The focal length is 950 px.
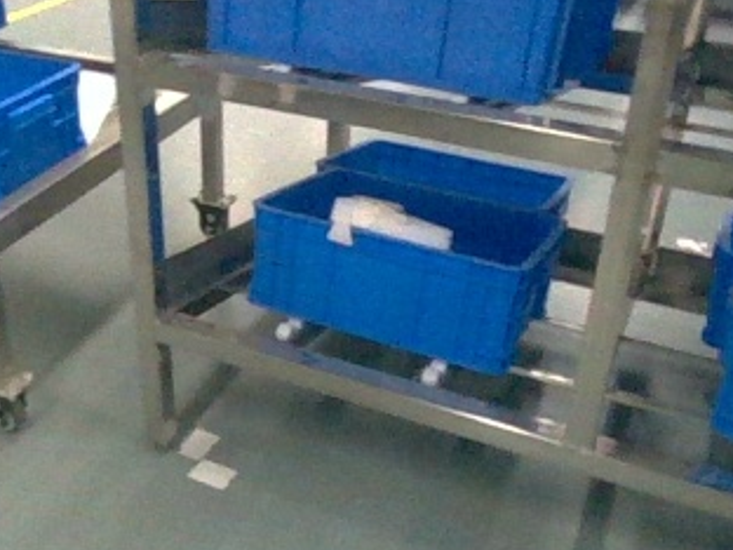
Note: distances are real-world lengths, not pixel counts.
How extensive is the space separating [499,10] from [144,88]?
18.57 inches

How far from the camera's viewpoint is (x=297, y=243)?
1.402m

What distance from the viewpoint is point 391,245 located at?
1345 millimetres

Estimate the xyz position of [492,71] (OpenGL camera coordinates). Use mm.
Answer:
(144, 236, -1113)

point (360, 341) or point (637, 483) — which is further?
point (360, 341)

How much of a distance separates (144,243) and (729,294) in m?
0.822

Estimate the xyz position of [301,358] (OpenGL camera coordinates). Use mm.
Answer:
(-95, -122, -1378)

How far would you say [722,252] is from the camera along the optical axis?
4.975 feet

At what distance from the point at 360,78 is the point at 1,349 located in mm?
755

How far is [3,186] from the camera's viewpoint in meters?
1.480

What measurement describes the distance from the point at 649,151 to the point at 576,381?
31.8 cm

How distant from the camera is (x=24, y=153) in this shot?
1.513 metres

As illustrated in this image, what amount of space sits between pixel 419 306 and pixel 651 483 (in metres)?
0.387

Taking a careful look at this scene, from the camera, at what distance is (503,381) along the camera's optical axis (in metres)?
1.500

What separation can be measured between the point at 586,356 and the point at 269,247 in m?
0.505

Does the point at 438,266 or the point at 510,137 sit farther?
the point at 438,266

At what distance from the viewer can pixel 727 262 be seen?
1501mm

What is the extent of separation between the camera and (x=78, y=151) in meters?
1.650

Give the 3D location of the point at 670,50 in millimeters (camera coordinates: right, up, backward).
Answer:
(300, 223, -961)

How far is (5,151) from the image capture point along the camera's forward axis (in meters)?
1.465
